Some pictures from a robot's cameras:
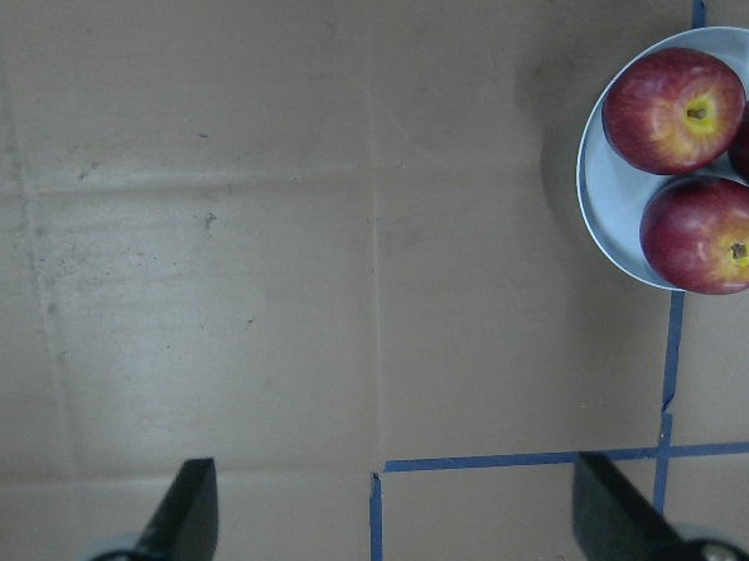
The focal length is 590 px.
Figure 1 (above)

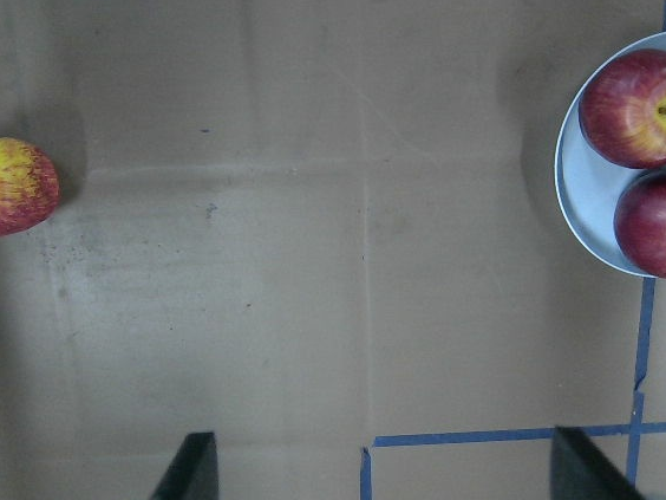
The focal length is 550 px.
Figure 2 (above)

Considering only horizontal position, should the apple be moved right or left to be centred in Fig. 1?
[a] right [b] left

b

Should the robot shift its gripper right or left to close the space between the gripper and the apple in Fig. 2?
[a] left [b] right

b

